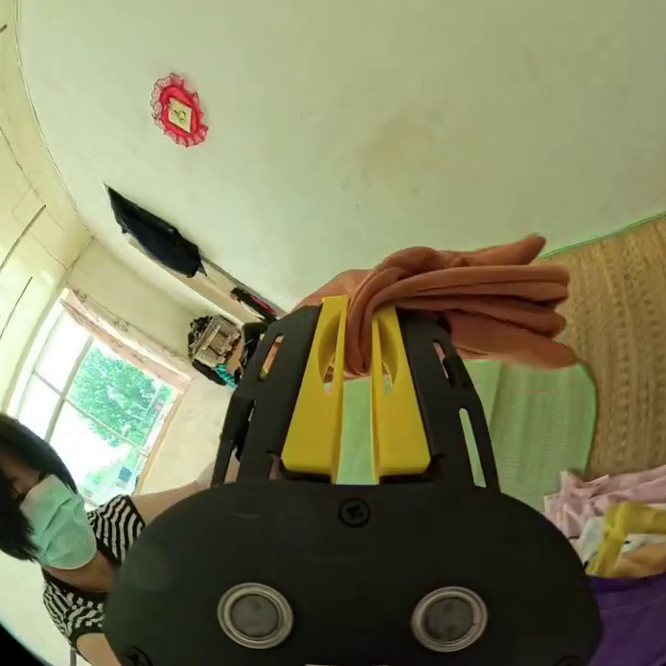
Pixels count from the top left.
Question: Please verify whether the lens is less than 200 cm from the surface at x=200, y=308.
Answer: no

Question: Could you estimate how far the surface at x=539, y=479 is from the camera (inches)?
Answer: 12.6 in

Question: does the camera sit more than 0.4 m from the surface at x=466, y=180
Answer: yes

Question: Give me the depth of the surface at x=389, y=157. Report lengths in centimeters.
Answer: 54.3 cm

